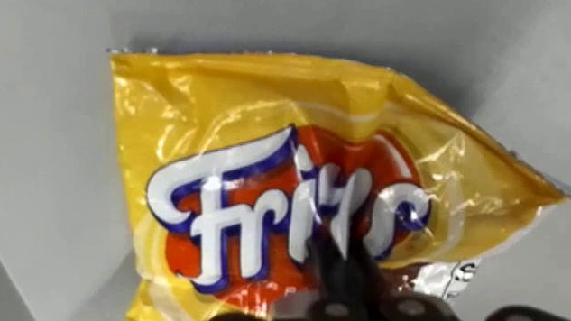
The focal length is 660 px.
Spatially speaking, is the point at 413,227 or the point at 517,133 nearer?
the point at 413,227

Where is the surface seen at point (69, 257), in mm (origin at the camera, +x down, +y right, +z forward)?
(32, -72, 210)

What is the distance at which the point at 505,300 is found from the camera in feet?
0.71

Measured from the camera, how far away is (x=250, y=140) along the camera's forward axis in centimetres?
16.4

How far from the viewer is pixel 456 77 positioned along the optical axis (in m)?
0.18

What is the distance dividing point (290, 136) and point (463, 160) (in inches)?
1.66

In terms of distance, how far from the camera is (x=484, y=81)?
0.19 metres

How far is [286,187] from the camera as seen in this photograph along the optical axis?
165 mm

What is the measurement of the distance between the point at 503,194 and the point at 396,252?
29 millimetres

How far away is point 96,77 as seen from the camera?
7.25 inches

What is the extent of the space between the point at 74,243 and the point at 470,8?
13.6 cm

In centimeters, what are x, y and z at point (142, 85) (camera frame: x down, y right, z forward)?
(-1.9, -3.6, 16.5)

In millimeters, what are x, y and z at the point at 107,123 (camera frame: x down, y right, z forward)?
(-11, -52, 190)

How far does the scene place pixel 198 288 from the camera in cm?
17.5

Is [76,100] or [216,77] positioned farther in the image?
[76,100]

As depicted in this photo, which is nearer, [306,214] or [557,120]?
[306,214]

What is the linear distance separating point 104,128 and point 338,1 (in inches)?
2.96

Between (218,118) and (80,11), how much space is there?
0.166 feet

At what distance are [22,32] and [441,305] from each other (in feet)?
0.43

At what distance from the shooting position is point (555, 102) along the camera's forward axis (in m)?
0.19

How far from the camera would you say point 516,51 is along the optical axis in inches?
7.18
